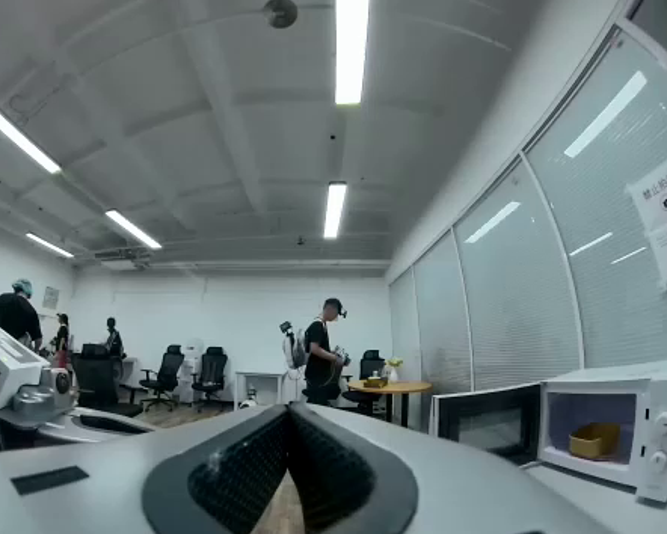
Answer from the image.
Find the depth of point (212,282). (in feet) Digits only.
13.2

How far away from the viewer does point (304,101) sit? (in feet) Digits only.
7.4

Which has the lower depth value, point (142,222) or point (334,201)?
point (334,201)

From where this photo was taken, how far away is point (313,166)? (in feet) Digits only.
10.4

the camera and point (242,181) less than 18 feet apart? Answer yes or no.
yes

